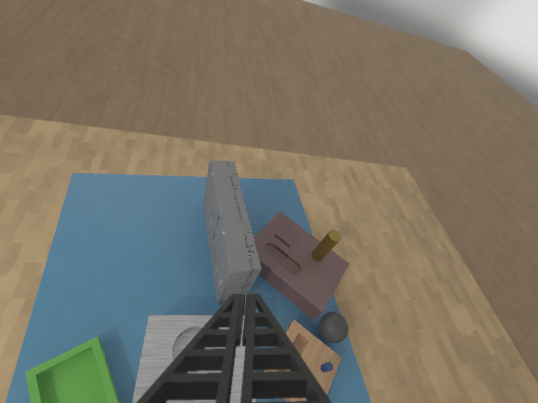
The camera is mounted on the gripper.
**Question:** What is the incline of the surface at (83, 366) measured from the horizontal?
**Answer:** 0 degrees.

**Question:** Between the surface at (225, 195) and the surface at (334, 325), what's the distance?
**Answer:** 204 mm.

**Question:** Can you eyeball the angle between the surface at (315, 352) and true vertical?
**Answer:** 90 degrees.

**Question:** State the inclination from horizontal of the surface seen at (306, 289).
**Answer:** 1 degree.

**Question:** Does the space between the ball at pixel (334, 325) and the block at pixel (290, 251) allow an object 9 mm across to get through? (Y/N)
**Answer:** N.

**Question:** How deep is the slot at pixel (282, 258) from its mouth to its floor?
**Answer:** 6 mm.

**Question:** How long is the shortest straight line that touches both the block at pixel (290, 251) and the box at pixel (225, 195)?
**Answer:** 6 mm.

